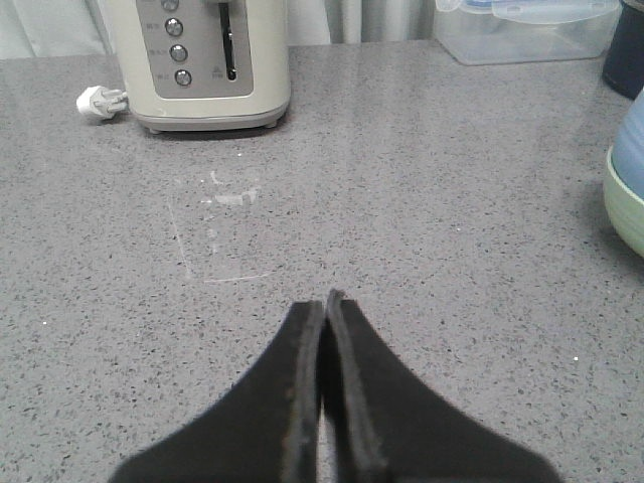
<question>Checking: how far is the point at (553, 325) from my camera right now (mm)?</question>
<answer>Maybe 289 millimetres.</answer>
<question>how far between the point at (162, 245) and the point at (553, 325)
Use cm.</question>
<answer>The distance is about 25.7 centimetres.</answer>
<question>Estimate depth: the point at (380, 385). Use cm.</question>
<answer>Somewhere near 8.0 centimetres.</answer>
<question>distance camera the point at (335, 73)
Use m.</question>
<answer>Depth: 0.590 metres.</answer>
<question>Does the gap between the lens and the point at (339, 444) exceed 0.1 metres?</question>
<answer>No</answer>
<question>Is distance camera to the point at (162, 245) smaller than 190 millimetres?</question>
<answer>No</answer>
